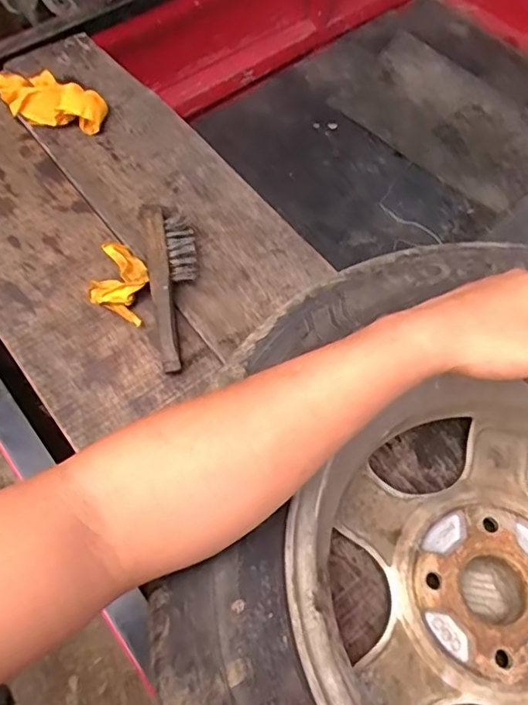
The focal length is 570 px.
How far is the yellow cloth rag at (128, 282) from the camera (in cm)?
63.0
